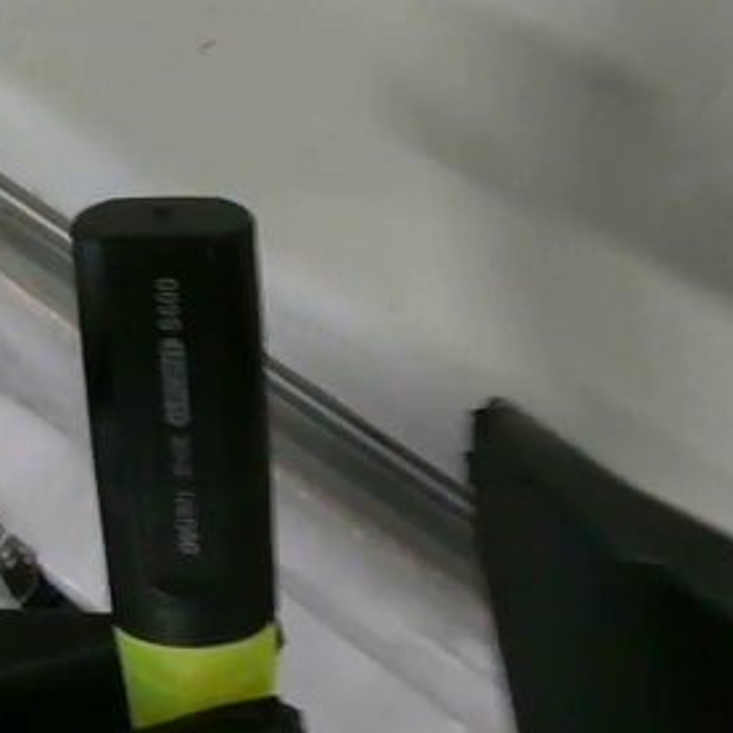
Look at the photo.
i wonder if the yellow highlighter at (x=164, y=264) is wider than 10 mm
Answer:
yes
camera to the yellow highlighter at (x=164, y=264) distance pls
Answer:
Close to 13.6 cm.
